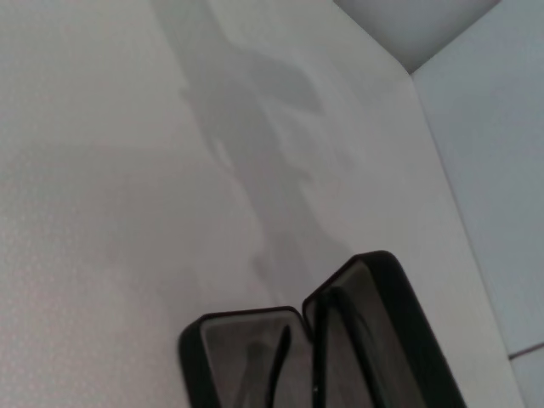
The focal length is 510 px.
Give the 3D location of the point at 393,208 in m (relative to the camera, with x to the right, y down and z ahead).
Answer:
(0.094, 0.002, 0.419)

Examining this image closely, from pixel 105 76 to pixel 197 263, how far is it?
10.4 cm

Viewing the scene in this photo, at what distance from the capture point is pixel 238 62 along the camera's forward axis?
0.353 m

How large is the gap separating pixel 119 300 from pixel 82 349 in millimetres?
24

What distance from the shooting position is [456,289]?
16.94 inches

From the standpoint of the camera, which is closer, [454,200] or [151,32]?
[151,32]

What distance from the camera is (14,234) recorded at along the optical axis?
184mm

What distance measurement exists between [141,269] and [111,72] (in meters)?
0.107

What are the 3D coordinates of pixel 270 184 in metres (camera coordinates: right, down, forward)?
(-0.004, -0.013, 0.311)

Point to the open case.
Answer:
[374, 281]

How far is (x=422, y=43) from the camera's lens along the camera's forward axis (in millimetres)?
633

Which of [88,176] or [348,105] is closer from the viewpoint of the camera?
[88,176]

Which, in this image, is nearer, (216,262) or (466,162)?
(216,262)

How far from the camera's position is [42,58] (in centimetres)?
23.4

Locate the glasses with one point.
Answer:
(280, 348)

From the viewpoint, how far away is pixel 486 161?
51.7 cm

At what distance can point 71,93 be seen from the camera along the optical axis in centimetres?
23.6

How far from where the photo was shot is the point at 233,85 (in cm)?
33.3

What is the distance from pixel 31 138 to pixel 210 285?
98mm
